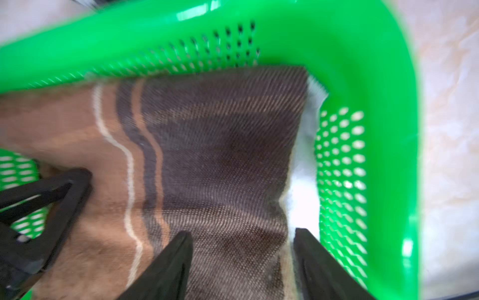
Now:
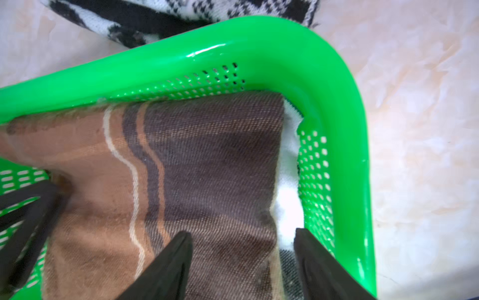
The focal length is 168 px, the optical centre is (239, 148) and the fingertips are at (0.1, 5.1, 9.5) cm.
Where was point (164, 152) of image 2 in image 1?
[164, 135]
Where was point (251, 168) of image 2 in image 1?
[262, 153]
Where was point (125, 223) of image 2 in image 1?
[120, 211]
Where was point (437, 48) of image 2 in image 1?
[460, 23]
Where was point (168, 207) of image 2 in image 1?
[167, 195]
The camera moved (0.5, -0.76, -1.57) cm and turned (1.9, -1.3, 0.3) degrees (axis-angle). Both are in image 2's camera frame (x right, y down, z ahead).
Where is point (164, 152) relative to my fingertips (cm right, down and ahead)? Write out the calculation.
Match in image 1: (164, 135)
Lens distortion: small, but non-square pixels can throw off triangulation
Depth by eye ≈ 14.6 cm
Right of the camera = (x - centre x) * depth / focal length = (164 - 239) * 14.6 / 168 = -6.5 cm
Down from the camera = (y - centre y) * depth / focal length = (152 - 148) * 14.6 / 168 = 0.3 cm
Offset = (right, down, depth) - fingertips = (-6.5, 0.3, 14.6) - (0.1, 5.1, 9.5) = (-6.6, -4.8, 5.1) cm
Is that point where the fingertips would close? no
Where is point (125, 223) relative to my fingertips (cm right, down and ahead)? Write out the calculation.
Match in image 1: (120, 211)
Lens distortion: small
Corrected for the turn = (120, 211) rotated by (-1.9, 1.3, -0.3) degrees = (124, 217)
Disparity in y = 217 - 223 = -6 px, too small to triangulate
Depth by eye ≈ 17.6 cm
Right of the camera ≈ -12.0 cm
Down from the camera ≈ 7.3 cm
Offset = (right, down, depth) - fingertips = (-12.0, 7.3, 17.6) - (0.1, 5.1, 9.5) = (-12.1, 2.2, 8.1) cm
Is that point where the fingertips would close? no
